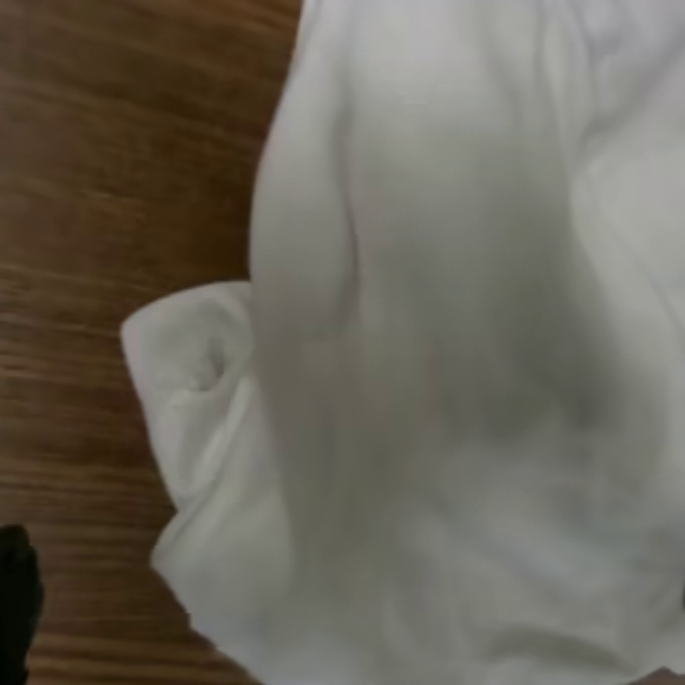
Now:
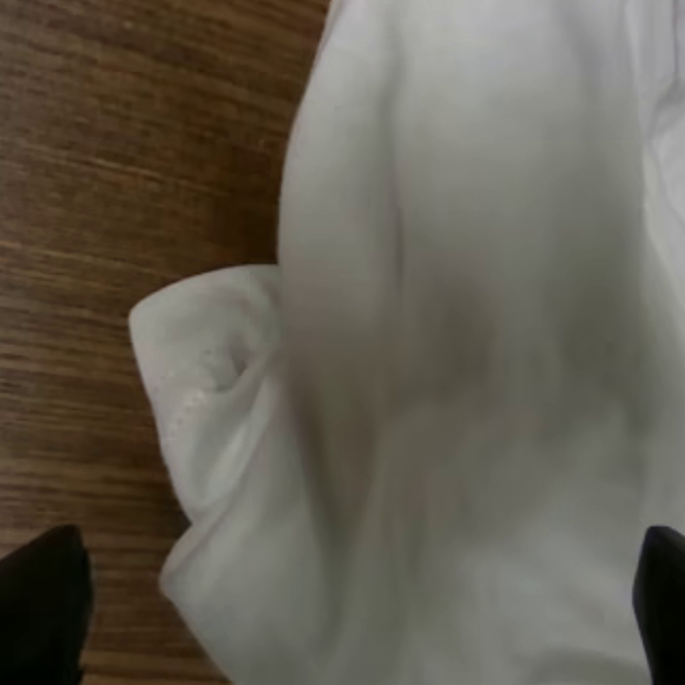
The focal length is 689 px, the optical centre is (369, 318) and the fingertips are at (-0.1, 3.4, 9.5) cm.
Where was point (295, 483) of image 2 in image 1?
[268, 473]
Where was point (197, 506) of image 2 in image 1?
[183, 494]
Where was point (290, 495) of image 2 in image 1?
[263, 484]
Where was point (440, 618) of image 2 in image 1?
[403, 596]
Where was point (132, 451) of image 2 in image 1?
[124, 451]
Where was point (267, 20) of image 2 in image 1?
[240, 70]
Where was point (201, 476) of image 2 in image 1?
[187, 467]
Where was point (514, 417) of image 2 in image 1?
[464, 412]
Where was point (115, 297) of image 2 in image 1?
[108, 312]
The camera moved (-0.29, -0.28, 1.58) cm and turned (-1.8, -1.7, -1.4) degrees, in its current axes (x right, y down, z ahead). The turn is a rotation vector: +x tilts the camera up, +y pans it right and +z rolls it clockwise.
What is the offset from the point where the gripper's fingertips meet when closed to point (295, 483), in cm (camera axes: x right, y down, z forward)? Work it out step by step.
In image 1: (268, 473)
Lens distortion: small
With the camera's turn undone = (268, 473) rotated by (1.8, 1.7, 1.4) degrees = (286, 448)
Disparity in y = 448 − 483 = -35 px
Pixels from centre = 448 − 318 = 130 px
Depth = (focal length × move down − pixels from centre × move ahead) ÷ disparity = (689 × (-0.28) − 130 × 1.58) ÷ (-35) = (-192.92 − 205.4) ÷ (-35) = -398.32 ÷ (-35) = 11.4 cm
Right of the camera = (x − centre x) × depth ÷ focal length = (295 − 369) × 11.4 ÷ 689 = -1.2 cm
Down from the camera = (y − centre y) × depth ÷ focal length = (483 − 318) × 11.4 ÷ 689 = 2.7 cm
From the fingertips = (right, down, depth) − fingertips = (-1.2, 2.7, 11.4) − (-0.1, 3.4, 9.5) = (-1.1, -0.7, 1.9) cm
Between the fingers? no
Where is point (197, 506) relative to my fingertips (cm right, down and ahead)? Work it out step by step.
In image 1: (183, 494)
Lens distortion: small
With the camera's turn undone = (183, 494) rotated by (1.8, 1.7, 1.4) degrees = (202, 466)
Disparity in y = 466 − 506 = -40 px
Pixels from centre = 466 − 318 = 148 px
Depth = (focal length × move down − pixels from centre × move ahead) ÷ disparity = (689 × (-0.28) − 148 × 1.58) ÷ (-40) = (-192.92 − 233.84) ÷ (-40) = -426.76 ÷ (-40) = 10.7 cm
Right of the camera = (x − centre x) × depth ÷ focal length = (197 − 369) × 10.7 ÷ 689 = -2.7 cm
Down from the camera = (y − centre y) × depth ÷ focal length = (506 − 318) × 10.7 ÷ 689 = 2.9 cm
From the fingertips = (right, down, depth) − fingertips = (-2.7, 2.9, 10.7) − (-0.1, 3.4, 9.5) = (-2.6, -0.5, 1.2) cm
Between the fingers? maybe
